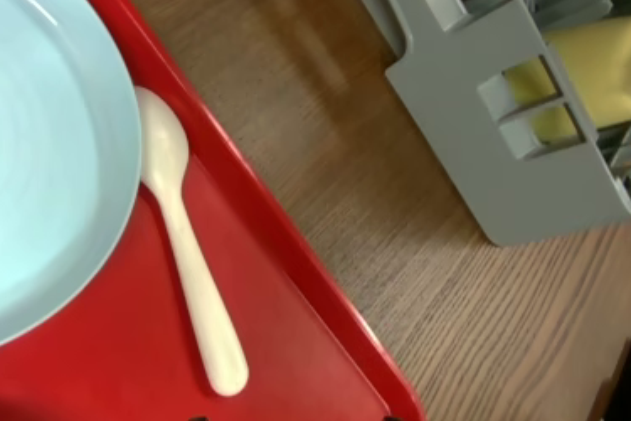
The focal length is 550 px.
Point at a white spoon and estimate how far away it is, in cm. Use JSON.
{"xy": [162, 130], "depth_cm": 26.2}
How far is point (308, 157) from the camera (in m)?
0.326
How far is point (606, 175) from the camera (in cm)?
32.4
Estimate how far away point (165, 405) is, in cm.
25.8
